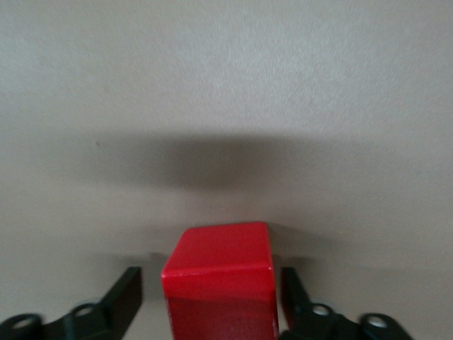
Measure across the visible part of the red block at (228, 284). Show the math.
Real span: about 4.8 cm
Edges: (164, 290), (274, 280)
Apparent span = sqrt((274 - 164)^2 + (290 - 280)^2) = 110 px
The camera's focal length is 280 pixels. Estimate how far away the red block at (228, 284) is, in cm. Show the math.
Distance = focal length * real span / apparent span = 280 * 4.8 / 110 = 12.2 cm
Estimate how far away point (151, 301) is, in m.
0.176
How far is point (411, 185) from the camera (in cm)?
15.0
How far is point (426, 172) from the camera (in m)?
0.149
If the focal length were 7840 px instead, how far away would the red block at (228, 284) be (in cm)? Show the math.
Distance = focal length * real span / apparent span = 7840 * 4.8 / 110 = 342.1 cm
